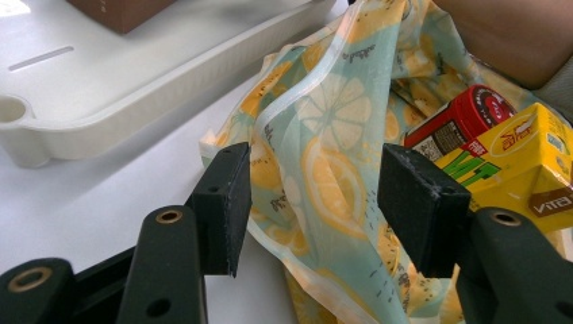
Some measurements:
(1) Out of the spot at pixel (458, 170) and the spot at pixel (16, 110), which one is the farther away? Tell me briefly.
Solution: The spot at pixel (458, 170), I'd say.
(2) Depth to the thin lemon-print bag near (325, 154), please. Give it in inches. Answer in a sentence.
Solution: The depth is 5.0 inches.
(3) Verify: the spot at pixel (396, 196) has smaller depth from the camera than the spot at pixel (247, 293).
Solution: Yes
